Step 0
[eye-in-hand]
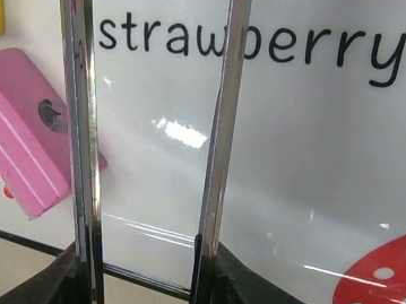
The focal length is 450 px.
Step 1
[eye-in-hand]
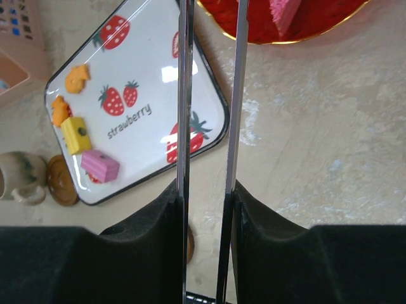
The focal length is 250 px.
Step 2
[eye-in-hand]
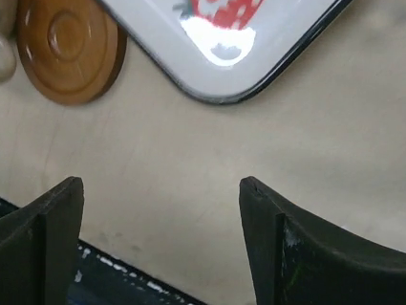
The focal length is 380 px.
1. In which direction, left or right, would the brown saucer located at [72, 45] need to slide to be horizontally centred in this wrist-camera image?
right
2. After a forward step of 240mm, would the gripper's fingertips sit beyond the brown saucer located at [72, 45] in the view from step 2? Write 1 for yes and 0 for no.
1
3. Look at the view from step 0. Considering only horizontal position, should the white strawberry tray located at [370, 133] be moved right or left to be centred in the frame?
left
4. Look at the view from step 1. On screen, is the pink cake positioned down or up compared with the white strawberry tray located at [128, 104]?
down
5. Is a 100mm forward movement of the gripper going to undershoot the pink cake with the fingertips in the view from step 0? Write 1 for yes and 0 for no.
0
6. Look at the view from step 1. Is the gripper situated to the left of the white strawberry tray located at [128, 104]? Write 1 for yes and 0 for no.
0
